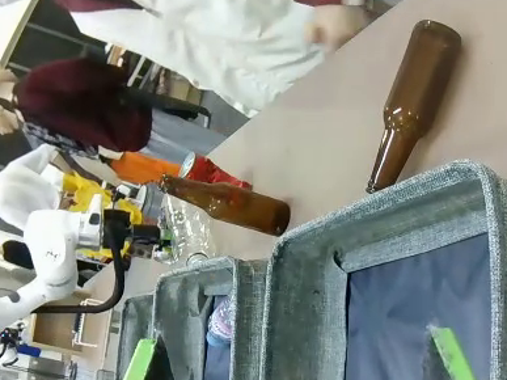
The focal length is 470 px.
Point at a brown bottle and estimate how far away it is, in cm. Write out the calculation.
Position in the image: (432, 50)
Edges: (386, 101), (434, 118)
Size in pixels = √((434 - 386)² + (118 - 101)²) = 51 px
Physical size ≈ 5.4 cm
Depth = focal length · physical size / size in pixels = 470 · 5.4 / 51 = 49.8 cm
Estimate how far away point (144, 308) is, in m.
1.05
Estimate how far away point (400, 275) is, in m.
0.47
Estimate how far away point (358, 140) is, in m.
0.60
